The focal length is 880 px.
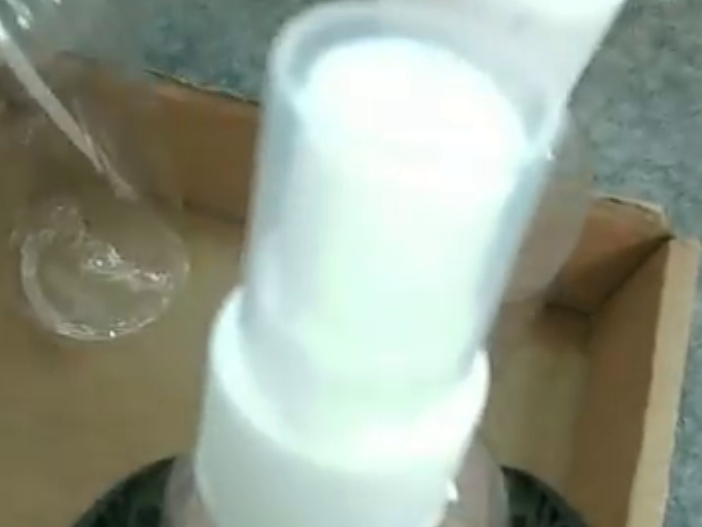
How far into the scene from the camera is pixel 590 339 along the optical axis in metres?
0.197

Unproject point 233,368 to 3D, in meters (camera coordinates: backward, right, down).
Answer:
(-0.075, -0.010, 0.009)

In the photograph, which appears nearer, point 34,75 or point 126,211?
point 34,75

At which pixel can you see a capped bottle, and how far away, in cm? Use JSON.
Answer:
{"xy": [347, 419], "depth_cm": 7.2}

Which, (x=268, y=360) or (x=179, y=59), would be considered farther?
(x=179, y=59)

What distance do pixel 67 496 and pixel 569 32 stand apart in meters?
0.143

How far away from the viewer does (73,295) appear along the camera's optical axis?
179mm

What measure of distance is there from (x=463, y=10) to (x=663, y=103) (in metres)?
0.163

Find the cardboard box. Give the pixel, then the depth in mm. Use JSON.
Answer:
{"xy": [663, 378], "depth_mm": 154}

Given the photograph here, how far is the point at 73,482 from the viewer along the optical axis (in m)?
0.183

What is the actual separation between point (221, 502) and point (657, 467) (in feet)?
0.291

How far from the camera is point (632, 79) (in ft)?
0.764

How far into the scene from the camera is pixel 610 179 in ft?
0.721

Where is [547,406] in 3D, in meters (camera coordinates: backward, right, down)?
(-0.191, 0.043, 0.031)

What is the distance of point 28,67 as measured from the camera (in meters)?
0.125

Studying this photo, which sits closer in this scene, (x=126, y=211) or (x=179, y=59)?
(x=126, y=211)

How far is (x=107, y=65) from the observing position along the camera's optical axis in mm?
136

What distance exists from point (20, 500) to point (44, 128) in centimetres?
8.6

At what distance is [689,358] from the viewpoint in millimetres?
199
